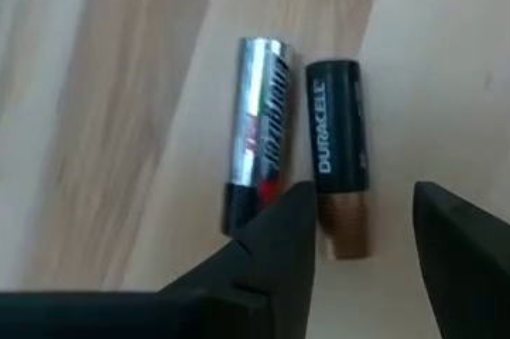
**Need depth of the black-and-copper battery at (334, 74) from the camera. In cm, please. Reply in plain English.**
Roughly 11.1 cm from the viewpoint.

**Estimate the black-and-copper battery at (334, 74)'s real width, not how big it looks in the image. In cm, please. Reply in plain English.**
1.3 cm or so.

